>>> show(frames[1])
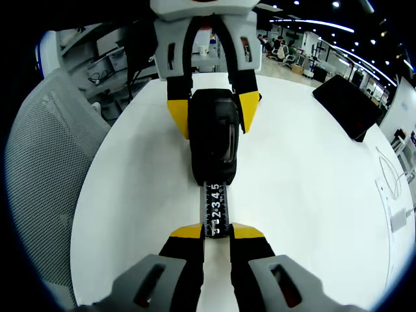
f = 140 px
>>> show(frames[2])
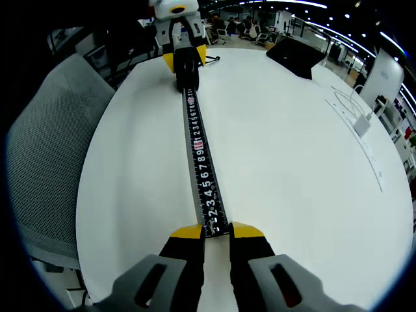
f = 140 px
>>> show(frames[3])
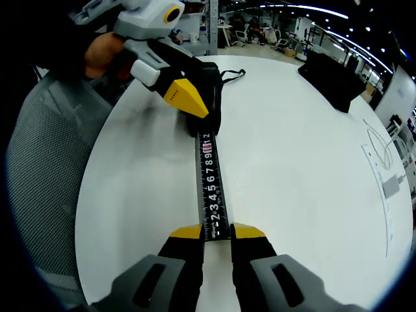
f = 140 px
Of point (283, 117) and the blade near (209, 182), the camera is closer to the blade near (209, 182).
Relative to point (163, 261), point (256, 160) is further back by 11.2 cm.
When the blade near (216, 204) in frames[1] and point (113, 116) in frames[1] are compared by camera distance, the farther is point (113, 116) in frames[1].
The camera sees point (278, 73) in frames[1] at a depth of 278.0 cm.
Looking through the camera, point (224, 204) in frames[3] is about 12.4 cm away.
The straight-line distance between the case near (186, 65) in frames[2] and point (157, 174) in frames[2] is 19.2 cm.
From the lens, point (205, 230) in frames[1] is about 10.9 cm away.
